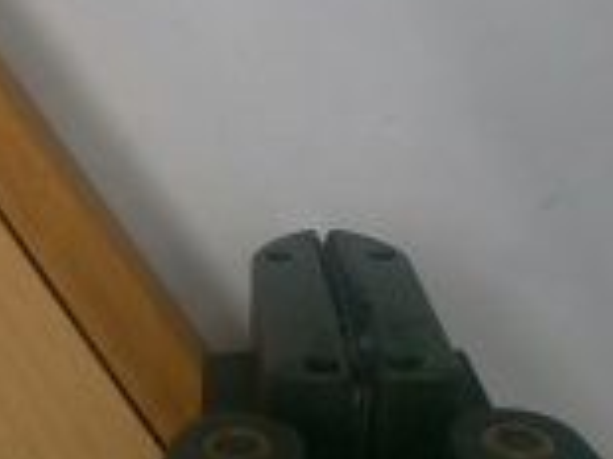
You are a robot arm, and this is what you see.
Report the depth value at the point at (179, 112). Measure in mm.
128 mm
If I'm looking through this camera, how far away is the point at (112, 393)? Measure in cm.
10.3 cm
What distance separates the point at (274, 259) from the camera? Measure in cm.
9.6 cm
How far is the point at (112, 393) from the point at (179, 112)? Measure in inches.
1.8 in
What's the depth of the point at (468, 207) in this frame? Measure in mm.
125 mm
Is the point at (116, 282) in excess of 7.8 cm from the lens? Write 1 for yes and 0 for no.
1
